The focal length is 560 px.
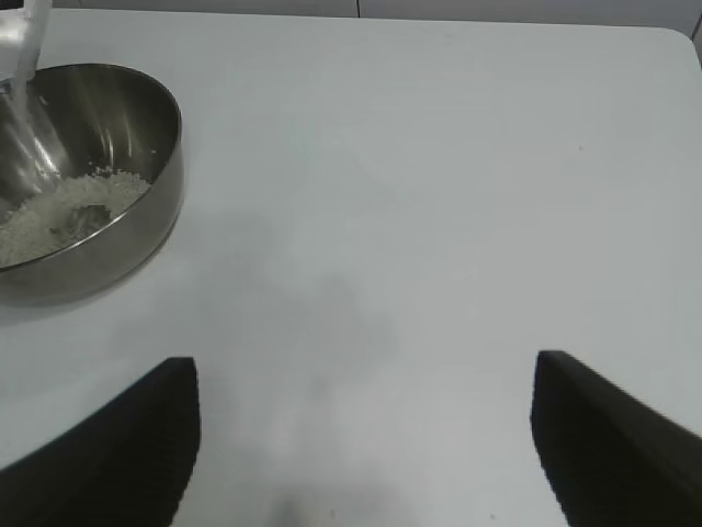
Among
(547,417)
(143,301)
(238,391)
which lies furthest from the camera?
(143,301)

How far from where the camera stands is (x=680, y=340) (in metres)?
0.38

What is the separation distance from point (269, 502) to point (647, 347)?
25.9 centimetres

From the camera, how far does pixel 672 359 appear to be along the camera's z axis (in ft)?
1.21

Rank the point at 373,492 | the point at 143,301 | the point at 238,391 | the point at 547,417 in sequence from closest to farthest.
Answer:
the point at 547,417 → the point at 373,492 → the point at 238,391 → the point at 143,301

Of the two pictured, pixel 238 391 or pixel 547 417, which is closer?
pixel 547 417

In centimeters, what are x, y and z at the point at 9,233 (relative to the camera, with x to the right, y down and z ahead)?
(-27.7, -1.4, 45.5)

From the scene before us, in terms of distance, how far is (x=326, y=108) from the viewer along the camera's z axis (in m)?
0.57

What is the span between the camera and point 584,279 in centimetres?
41.3

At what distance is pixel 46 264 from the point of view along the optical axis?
34.4 cm

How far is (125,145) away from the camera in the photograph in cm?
50.4

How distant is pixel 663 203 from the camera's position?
0.46 m

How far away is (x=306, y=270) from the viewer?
0.43 m

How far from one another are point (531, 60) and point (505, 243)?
27.3 centimetres

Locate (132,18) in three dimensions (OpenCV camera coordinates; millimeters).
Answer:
(-277, -291, 709)

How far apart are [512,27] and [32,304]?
0.57 m

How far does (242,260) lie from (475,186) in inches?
8.13

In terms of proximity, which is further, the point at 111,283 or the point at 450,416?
the point at 111,283

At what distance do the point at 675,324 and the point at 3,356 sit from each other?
45.7cm

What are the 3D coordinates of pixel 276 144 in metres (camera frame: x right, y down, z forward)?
(-0.073, -0.101, 0.532)

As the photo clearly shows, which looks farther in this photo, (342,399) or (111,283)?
(111,283)

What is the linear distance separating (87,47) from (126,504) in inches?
27.44

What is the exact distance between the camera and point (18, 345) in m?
0.39
